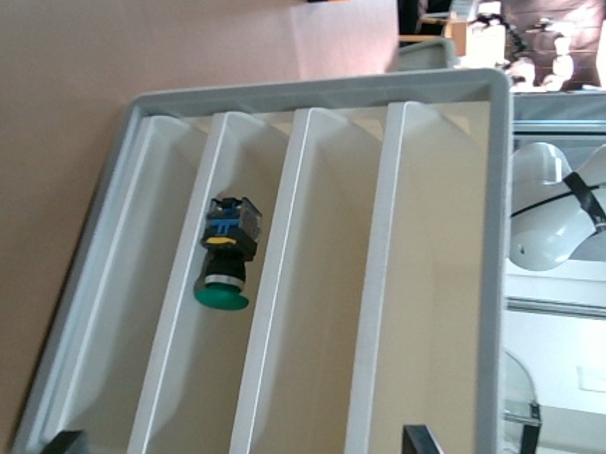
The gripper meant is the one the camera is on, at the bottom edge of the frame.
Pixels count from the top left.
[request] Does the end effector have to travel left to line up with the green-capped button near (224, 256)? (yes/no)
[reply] Yes
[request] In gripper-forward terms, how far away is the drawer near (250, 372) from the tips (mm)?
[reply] 150 millimeters
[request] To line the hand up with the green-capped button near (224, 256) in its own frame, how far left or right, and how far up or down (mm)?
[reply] 31 millimeters to the left; 29 millimeters up
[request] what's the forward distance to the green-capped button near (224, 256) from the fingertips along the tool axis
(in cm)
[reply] 22.5 centimeters
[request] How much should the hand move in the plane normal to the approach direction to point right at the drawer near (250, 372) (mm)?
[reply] 8 millimeters to the left; 30 millimeters down
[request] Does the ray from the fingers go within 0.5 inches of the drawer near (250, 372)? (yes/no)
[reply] No
